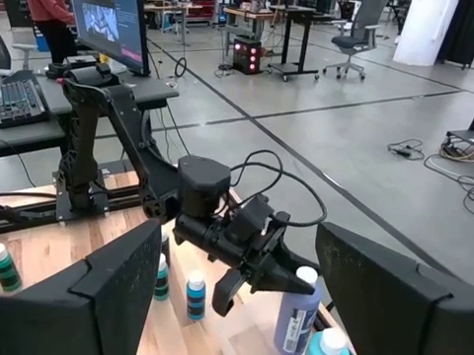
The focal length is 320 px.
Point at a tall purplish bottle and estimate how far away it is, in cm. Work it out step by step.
Location: (299, 305)
Endpoints: (280, 306), (315, 316)
Size in pixels = sqrt((315 - 280)^2 + (316 - 306)^2) = 36 px
Physical size: about 5.1 cm
Depth = focal length * physical size / size in pixels = 320 * 5.1 / 36 = 45.3 cm
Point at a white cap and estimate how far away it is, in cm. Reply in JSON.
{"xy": [334, 338], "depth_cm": 38.8}
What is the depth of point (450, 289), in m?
0.061
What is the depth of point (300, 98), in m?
4.295
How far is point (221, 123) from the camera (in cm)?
349.6
